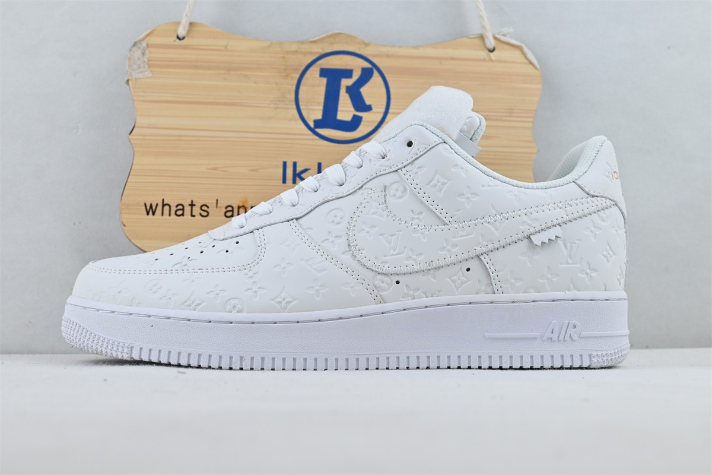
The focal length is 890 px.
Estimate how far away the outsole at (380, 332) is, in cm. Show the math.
Edge pixels: (63, 332), (627, 332)
True span ≈ 30.3 cm
Span in pixels = 627 - 63 = 564 px
Depth = focal length · true span / span in pixels = 890 · 30.3 / 564 = 47.8 cm
